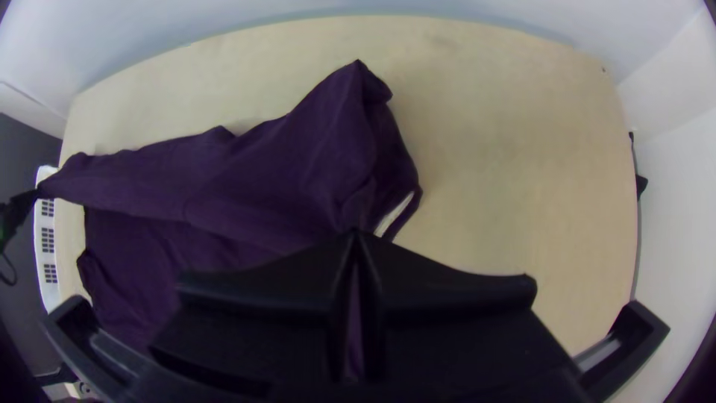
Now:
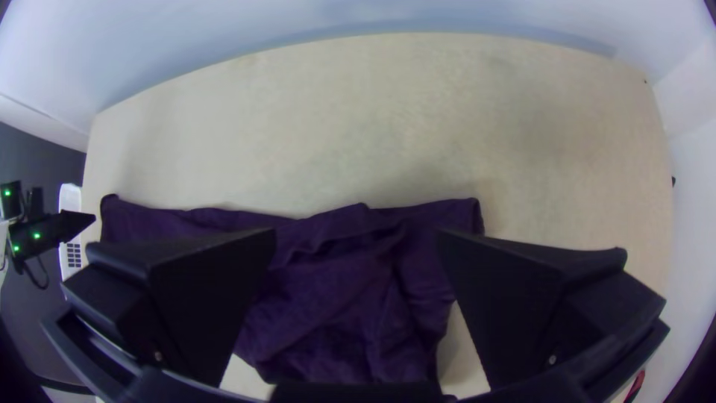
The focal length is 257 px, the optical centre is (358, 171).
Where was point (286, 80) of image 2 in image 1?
[246, 59]
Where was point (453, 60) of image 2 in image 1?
[400, 41]
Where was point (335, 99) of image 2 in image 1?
[287, 74]
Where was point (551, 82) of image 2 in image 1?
[498, 62]
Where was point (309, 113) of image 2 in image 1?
[263, 87]
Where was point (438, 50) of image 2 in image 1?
[386, 32]
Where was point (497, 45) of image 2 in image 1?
[445, 28]
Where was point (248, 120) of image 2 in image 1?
[210, 94]
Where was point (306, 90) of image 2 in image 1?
[262, 67]
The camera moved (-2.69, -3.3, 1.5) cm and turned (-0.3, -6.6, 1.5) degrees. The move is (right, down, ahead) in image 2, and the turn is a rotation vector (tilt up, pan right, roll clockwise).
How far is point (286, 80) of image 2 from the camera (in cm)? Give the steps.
Same point in image 1: (246, 59)
Lens distortion: too large to triangulate
Depth ≈ 26.7 cm
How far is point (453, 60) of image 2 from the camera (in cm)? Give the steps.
Same point in image 1: (400, 41)
Lens distortion: too large to triangulate
Depth ≈ 23.4 cm
